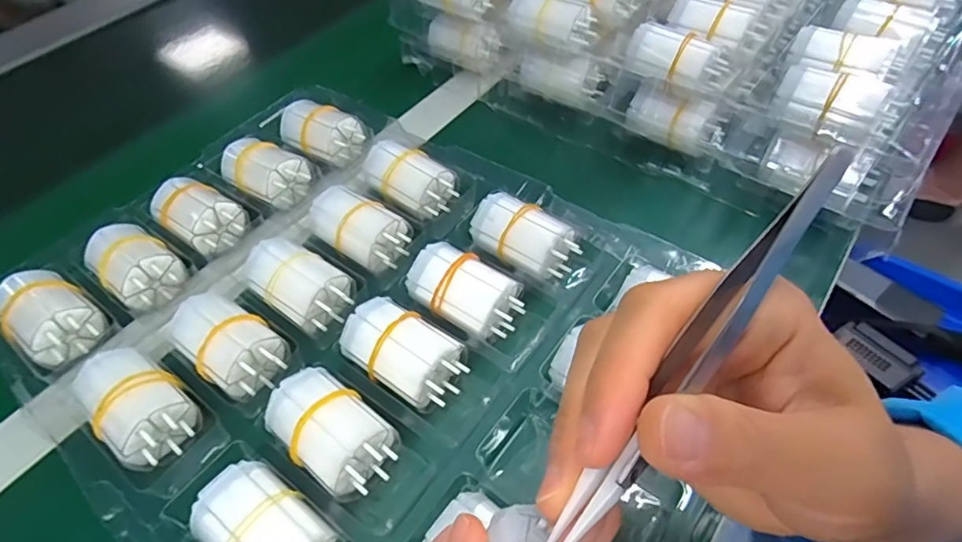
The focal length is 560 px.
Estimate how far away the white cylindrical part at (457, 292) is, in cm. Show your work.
Opposite edges: (412, 264), (515, 329)
Physical span: about 6.9 cm
Apparent span = sqrt((515 - 412)^2 + (329 - 264)^2) = 122 px
Depth = focal length * physical span / apparent span = 560 * 6.9 / 122 = 31.7 cm
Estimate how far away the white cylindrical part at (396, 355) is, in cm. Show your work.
Opposite edges: (346, 318), (459, 392)
Physical span: about 7.2 cm
Apparent span = sqrt((459 - 346)^2 + (392 - 318)^2) = 135 px
Depth = focal length * physical span / apparent span = 560 * 7.2 / 135 = 29.9 cm
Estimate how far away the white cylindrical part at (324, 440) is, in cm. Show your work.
Opposite edges: (283, 379), (387, 480)
Physical span: about 7.0 cm
Apparent span = sqrt((387 - 283)^2 + (480 - 379)^2) = 145 px
Depth = focal length * physical span / apparent span = 560 * 7.0 / 145 = 27.0 cm
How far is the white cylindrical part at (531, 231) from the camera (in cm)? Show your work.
Opposite edges: (475, 211), (569, 269)
Physical span: about 6.7 cm
Apparent span = sqrt((569 - 475)^2 + (269 - 211)^2) = 110 px
Depth = focal length * physical span / apparent span = 560 * 6.7 / 110 = 34.1 cm
